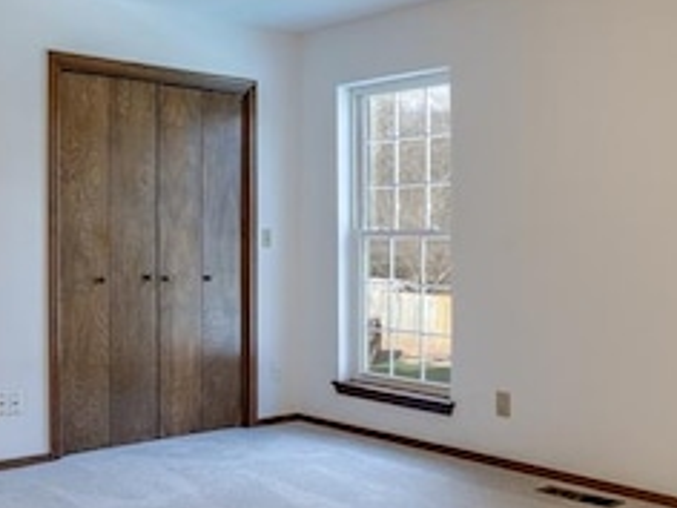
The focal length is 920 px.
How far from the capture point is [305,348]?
5.65 m

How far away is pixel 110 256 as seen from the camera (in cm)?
490

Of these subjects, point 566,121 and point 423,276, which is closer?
point 566,121

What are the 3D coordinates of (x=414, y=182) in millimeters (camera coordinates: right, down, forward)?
(422, -400, 5093)

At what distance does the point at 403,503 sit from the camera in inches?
153

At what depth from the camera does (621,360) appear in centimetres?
406

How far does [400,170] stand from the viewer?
17.0ft

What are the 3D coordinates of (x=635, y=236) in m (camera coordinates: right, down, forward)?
(1.29, -0.08, 3.99)

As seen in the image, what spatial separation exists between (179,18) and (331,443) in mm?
2468

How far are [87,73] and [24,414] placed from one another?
1746 mm

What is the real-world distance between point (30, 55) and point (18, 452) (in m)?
1.94

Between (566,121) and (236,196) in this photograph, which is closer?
(566,121)

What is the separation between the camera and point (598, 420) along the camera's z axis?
4158 mm

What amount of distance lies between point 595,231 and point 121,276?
2.46m

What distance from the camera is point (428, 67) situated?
4.83 metres

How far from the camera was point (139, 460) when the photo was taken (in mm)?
4625

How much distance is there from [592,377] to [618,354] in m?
0.18

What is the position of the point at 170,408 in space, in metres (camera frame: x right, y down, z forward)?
(-0.93, 0.85, 5.13)

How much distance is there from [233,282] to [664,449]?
2.58 meters

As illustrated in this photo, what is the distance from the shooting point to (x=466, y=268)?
4.69 meters
